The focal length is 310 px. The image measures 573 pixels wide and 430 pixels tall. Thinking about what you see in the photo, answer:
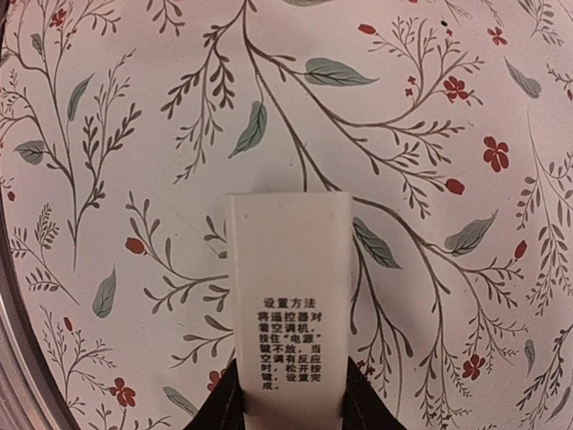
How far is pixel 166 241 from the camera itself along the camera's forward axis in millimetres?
128

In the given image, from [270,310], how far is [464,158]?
0.355 ft

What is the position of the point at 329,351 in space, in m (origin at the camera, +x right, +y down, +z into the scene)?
(0.010, 0.034, 0.070)

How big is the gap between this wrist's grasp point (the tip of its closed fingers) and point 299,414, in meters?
0.022

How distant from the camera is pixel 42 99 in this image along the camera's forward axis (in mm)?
134

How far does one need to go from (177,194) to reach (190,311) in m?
0.052

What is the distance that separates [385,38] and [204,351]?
0.552 ft

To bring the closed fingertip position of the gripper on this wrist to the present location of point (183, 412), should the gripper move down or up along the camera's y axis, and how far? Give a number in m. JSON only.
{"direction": "down", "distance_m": 0.051}

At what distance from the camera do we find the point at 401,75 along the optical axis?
4.79 inches

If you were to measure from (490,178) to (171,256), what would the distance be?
0.490ft

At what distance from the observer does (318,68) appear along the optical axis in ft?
0.407

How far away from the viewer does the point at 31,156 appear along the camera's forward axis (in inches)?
5.30

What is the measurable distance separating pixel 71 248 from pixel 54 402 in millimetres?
117

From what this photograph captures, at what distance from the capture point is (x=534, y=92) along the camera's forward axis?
11.7 cm

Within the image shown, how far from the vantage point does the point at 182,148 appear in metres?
0.128

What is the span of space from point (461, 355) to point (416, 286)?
0.046 metres

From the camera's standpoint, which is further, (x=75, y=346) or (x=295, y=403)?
(x=75, y=346)

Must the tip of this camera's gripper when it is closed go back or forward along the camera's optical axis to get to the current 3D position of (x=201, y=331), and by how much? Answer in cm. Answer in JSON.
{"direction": "forward", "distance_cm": 3.4}

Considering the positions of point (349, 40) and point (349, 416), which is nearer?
point (349, 416)

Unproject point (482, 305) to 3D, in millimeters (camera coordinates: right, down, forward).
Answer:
(91, 44, 119)

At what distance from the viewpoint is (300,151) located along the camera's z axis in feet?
0.409

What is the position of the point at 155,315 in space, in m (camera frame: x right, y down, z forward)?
(-0.062, 0.048, 0.129)

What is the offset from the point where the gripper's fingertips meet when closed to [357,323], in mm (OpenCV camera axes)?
(29, -5, 30)

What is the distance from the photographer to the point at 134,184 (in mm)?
130
